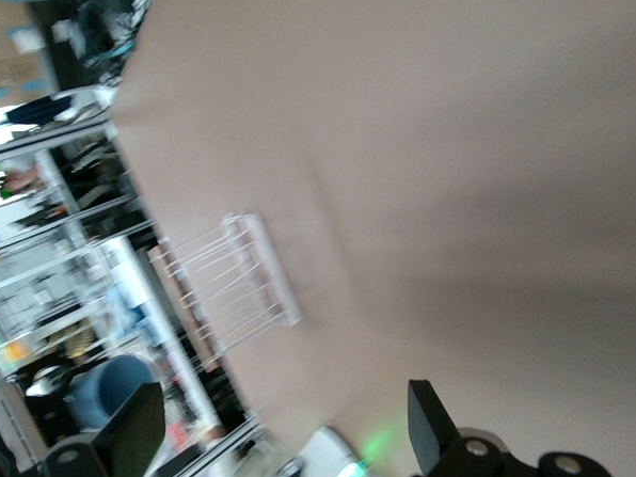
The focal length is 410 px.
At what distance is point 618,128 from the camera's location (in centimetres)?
27.2

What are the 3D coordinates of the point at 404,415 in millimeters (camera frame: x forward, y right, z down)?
(656, 138, 282)

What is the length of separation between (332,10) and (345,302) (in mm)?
407

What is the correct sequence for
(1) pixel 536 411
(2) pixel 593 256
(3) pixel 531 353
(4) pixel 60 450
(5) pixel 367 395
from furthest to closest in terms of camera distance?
1. (5) pixel 367 395
2. (1) pixel 536 411
3. (3) pixel 531 353
4. (2) pixel 593 256
5. (4) pixel 60 450

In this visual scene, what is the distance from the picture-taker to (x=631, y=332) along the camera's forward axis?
323mm

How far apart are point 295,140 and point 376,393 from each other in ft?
1.447

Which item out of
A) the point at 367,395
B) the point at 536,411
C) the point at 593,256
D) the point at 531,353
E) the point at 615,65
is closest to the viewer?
the point at 615,65

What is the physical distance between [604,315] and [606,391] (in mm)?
80

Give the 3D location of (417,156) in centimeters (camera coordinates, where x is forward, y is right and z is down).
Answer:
(41.2, 9.9, -8.2)

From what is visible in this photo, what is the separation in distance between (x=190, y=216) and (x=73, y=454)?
100.8 cm

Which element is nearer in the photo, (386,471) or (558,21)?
(558,21)

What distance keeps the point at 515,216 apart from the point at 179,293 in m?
0.596

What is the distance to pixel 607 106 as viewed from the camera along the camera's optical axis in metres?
0.272

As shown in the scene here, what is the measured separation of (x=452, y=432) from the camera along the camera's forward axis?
11.5cm

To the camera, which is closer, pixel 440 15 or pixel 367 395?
pixel 440 15

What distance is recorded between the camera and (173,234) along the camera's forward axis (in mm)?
1272

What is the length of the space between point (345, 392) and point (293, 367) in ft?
0.633

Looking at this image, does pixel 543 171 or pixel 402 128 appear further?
pixel 402 128

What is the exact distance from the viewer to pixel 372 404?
0.729m

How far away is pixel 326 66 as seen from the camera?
0.456 meters

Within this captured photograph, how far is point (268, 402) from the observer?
1.277m

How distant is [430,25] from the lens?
342 mm

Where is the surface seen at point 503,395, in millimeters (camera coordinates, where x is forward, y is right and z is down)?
(465, 208, 177)
